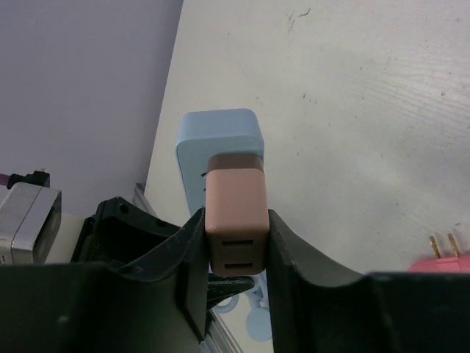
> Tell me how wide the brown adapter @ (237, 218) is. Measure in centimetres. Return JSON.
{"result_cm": 2.5}
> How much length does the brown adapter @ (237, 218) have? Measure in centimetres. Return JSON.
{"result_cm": 5.5}
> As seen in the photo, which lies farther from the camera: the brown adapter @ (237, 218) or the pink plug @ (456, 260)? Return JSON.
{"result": "pink plug"}
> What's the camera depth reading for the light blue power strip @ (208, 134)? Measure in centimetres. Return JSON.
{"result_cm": 13.3}
